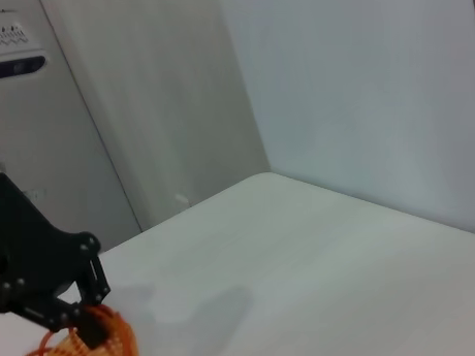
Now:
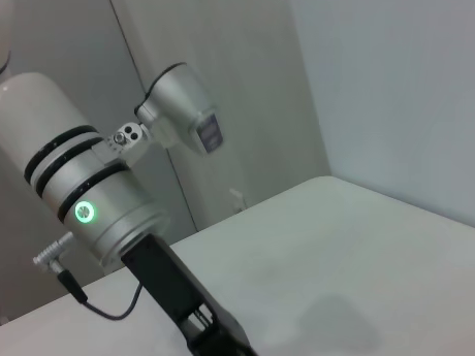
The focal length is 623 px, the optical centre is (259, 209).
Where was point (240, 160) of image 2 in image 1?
[182, 163]
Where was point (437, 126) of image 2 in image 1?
[365, 117]
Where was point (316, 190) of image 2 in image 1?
[255, 187]
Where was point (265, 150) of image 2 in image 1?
[206, 151]
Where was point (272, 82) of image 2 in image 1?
[209, 83]
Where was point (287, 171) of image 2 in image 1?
[229, 172]
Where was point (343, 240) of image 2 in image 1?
[282, 234]
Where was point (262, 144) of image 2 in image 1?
[203, 146]
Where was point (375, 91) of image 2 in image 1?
[306, 86]
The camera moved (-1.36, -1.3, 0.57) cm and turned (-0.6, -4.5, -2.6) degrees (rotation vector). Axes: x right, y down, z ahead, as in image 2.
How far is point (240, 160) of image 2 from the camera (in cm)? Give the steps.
Match in image 1: (182, 163)
Lens distortion: small
With the camera's turn undone = (182, 163) rotated by (0.6, 4.5, 2.6) degrees = (234, 154)
Disparity in x = 234 - 240 = -6 px, too small to triangulate
Depth ≈ 140.9 cm
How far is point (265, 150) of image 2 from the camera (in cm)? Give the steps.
Match in image 1: (206, 151)
Lens distortion: small
With the camera's turn undone = (206, 151) rotated by (0.6, 4.5, 2.6) degrees = (258, 143)
Disparity in x = 258 - 265 = -7 px, too small to triangulate
Depth ≈ 128.2 cm
